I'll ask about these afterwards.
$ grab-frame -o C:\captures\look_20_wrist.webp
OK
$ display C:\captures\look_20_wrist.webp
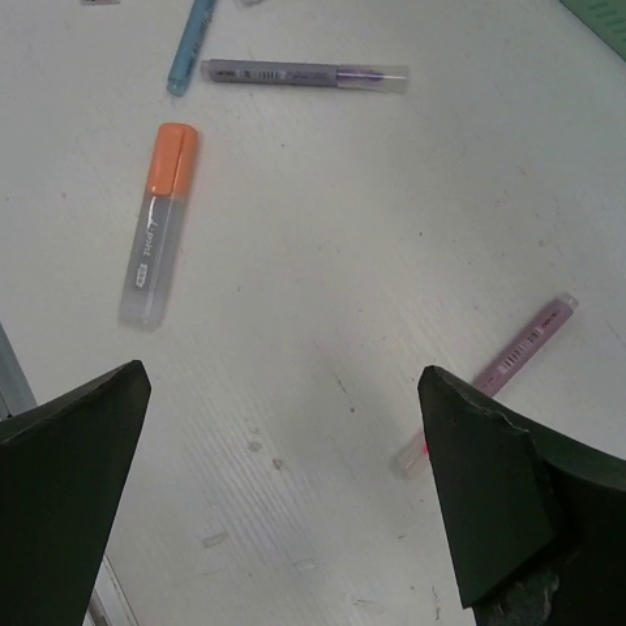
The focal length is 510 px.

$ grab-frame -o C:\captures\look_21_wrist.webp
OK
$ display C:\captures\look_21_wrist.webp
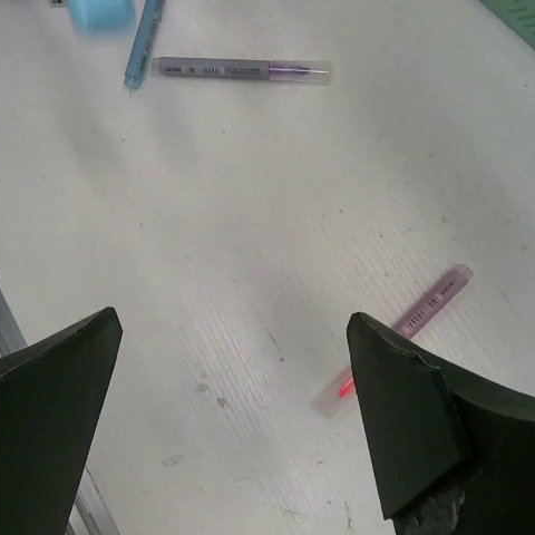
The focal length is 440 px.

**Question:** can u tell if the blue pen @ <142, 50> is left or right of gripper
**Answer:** left

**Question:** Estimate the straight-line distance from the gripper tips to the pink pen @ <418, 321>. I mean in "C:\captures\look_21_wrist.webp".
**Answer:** approximately 14.6 cm

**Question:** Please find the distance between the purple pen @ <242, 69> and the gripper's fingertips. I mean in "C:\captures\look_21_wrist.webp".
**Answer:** approximately 20.0 cm

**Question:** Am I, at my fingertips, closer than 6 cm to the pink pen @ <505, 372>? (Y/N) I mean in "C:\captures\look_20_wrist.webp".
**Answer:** N

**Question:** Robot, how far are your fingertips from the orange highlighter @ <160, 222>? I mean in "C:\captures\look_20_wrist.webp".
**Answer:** approximately 16.9 cm

